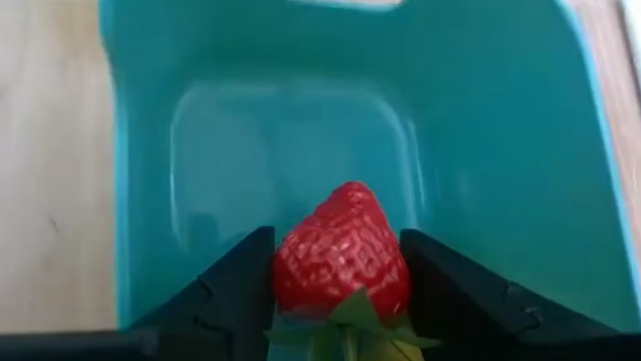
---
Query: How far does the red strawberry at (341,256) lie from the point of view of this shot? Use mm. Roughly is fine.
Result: 84 mm
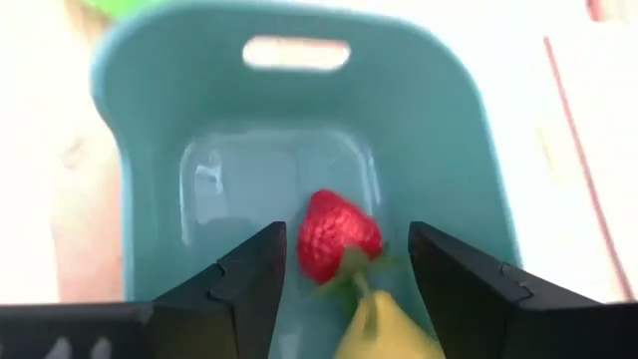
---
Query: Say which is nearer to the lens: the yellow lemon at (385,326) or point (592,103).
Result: The yellow lemon at (385,326)
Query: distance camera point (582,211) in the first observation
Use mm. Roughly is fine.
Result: 89 mm
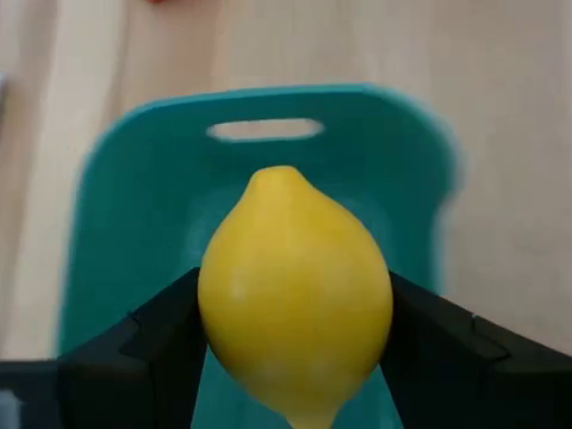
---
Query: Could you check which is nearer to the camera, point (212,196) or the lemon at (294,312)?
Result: The lemon at (294,312)
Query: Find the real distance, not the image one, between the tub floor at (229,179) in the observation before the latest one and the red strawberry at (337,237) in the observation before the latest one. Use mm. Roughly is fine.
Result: 45 mm
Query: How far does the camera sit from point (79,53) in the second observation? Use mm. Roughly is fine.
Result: 111 mm
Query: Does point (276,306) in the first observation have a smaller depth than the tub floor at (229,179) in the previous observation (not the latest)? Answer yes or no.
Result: Yes
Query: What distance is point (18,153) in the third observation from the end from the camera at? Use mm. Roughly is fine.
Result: 96 mm
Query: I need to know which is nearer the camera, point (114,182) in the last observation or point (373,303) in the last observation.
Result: Point (373,303) in the last observation
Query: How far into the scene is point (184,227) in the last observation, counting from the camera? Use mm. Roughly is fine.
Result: 153 mm
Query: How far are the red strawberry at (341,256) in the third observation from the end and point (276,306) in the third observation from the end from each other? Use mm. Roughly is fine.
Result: 18 mm
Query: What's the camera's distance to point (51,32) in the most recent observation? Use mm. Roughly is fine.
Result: 192 mm
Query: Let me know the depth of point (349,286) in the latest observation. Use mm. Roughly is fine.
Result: 73 mm
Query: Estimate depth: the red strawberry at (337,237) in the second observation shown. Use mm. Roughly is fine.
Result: 107 mm
